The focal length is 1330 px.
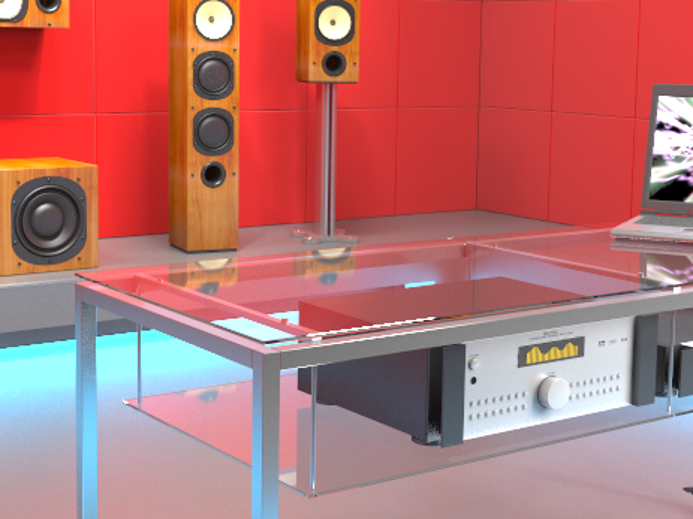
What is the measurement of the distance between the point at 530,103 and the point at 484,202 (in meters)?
0.58

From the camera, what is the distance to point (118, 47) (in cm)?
524

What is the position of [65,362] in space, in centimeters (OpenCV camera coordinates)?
(-91, 33, 433)

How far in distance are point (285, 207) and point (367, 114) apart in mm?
593

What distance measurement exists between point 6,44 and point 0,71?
0.34ft

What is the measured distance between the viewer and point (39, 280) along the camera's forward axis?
173 inches

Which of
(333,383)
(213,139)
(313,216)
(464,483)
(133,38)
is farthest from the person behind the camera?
(313,216)

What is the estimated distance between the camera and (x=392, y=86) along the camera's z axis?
605 centimetres

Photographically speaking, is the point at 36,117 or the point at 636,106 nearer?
the point at 36,117

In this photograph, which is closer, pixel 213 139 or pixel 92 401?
pixel 92 401

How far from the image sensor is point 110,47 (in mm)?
5218

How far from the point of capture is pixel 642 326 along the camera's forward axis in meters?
2.05

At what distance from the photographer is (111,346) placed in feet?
15.0

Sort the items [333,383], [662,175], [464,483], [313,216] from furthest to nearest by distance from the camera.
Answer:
[313,216]
[464,483]
[662,175]
[333,383]

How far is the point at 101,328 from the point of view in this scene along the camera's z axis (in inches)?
186

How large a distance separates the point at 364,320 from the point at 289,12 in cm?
412

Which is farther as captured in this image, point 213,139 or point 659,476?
point 213,139

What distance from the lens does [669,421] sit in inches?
148

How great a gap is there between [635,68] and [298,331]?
4177mm

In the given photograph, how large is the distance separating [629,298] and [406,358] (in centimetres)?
36

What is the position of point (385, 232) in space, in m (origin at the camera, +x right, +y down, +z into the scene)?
(0.17, -0.12, 5.62)

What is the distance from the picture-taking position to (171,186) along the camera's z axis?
510cm

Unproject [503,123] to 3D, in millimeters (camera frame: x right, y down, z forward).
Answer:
(742, -644, 6239)
